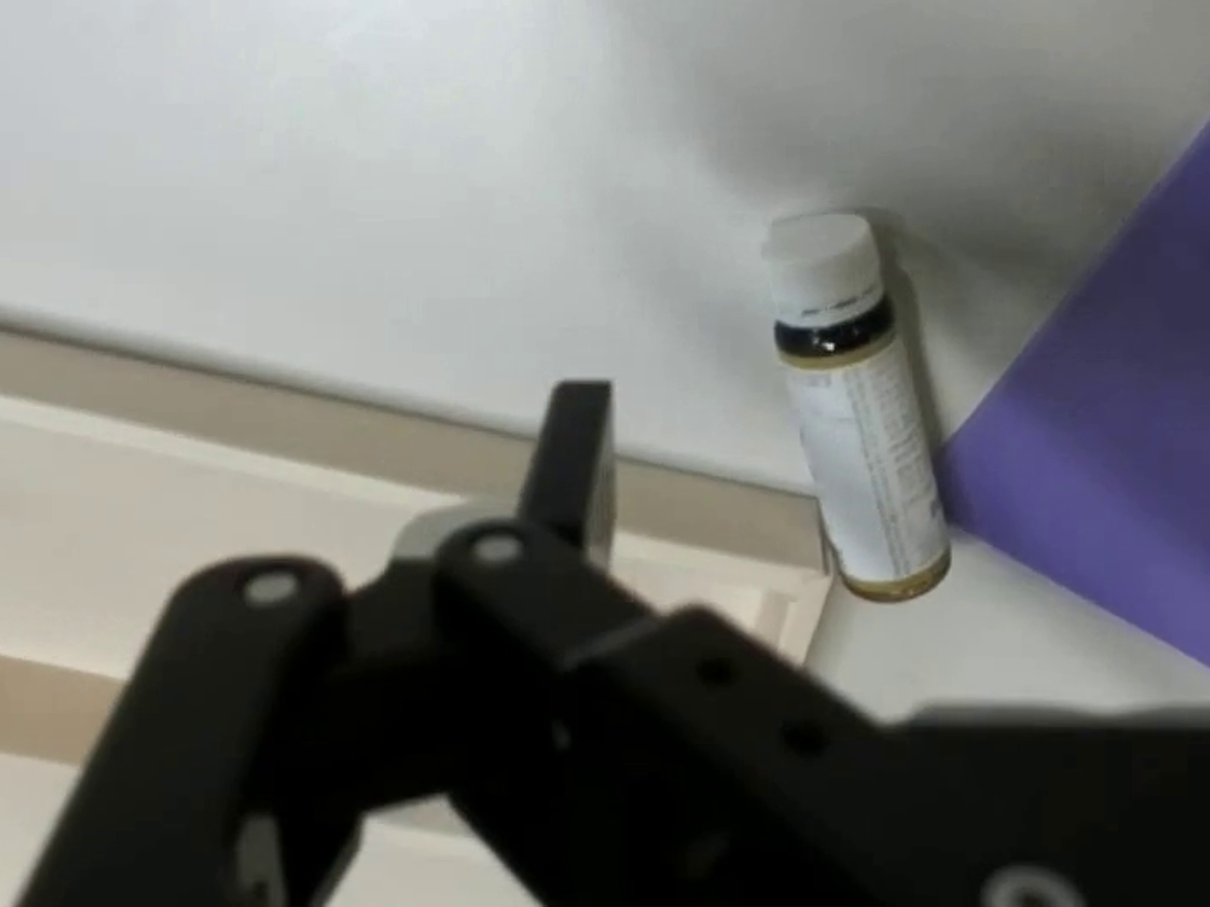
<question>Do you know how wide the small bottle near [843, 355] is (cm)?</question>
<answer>2.3 centimeters</answer>
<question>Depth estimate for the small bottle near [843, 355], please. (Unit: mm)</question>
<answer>236 millimeters</answer>
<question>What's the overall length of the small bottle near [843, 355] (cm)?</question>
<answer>8.0 centimeters</answer>
